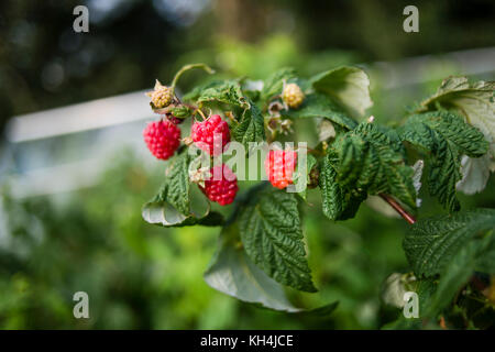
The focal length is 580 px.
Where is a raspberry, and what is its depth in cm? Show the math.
Pixel: (221, 185)
Opposite edges: (220, 205), (222, 164)
Span in pixels = sqrt((222 - 220)^2 + (205 - 164)^2) = 41 px
True span ≈ 1.9 cm
Depth = focal length * true span / span in pixels = 580 * 1.9 / 41 = 26.9 cm
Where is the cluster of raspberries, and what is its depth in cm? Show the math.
Pixel: (215, 146)
Opposite edges: (144, 129), (294, 168)
Span in pixels = sqrt((294 - 144)^2 + (168 - 129)^2) = 155 px
True span ≈ 7.0 cm
Depth = focal length * true span / span in pixels = 580 * 7.0 / 155 = 26.2 cm
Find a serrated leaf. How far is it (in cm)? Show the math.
Pixel: (250, 278)
Opposite edges: (215, 254), (326, 316)
Span in pixels = sqrt((326 - 215)^2 + (316 - 254)^2) = 127 px
True span ≈ 6.3 cm
Depth = focal length * true span / span in pixels = 580 * 6.3 / 127 = 28.8 cm
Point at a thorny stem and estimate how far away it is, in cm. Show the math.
Pixel: (398, 208)
Opposite edges: (380, 194), (414, 222)
Span in pixels = sqrt((414 - 380)^2 + (222 - 194)^2) = 44 px
True span ≈ 2.0 cm
Depth = focal length * true span / span in pixels = 580 * 2.0 / 44 = 26.4 cm
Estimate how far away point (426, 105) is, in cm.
28.5
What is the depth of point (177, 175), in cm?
26.4
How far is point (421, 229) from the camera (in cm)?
25.1
